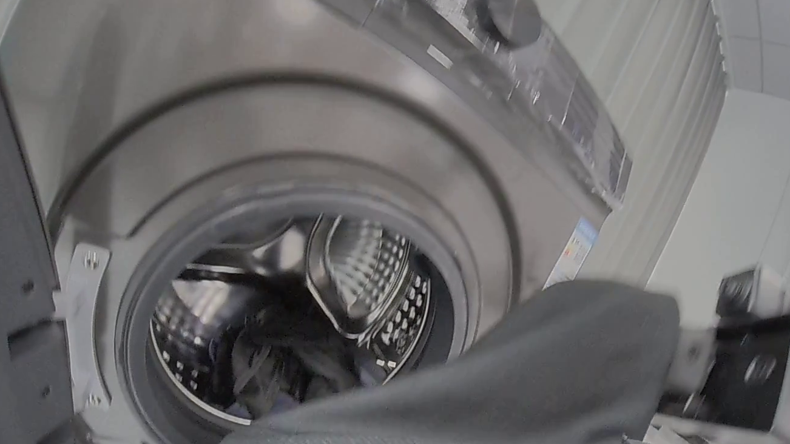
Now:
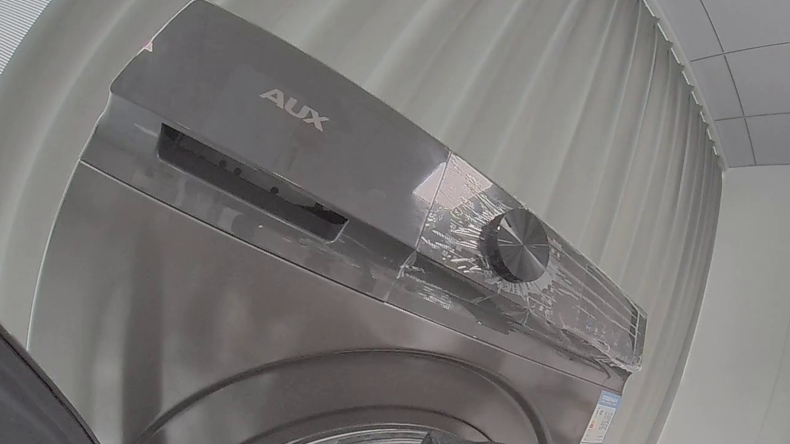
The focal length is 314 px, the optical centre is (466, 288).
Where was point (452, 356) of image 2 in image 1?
[428, 110]
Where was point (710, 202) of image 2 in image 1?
[708, 115]
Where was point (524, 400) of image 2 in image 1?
[500, 191]
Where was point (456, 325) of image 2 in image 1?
[435, 72]
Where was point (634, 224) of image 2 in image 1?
[629, 110]
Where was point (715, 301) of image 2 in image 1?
[694, 212]
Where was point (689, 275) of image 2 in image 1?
[674, 180]
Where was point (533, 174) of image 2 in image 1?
hidden
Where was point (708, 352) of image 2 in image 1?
[679, 260]
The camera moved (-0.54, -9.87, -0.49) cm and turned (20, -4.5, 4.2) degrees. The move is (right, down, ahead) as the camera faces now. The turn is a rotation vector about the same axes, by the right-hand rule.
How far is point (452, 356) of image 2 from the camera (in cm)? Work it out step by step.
Same point in image 1: (428, 110)
Lens distortion: too large to triangulate
Depth by eye ≈ 23.7 cm
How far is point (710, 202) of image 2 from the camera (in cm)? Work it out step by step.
Same point in image 1: (708, 115)
Lens distortion: too large to triangulate
Depth by eye ≈ 204.6 cm
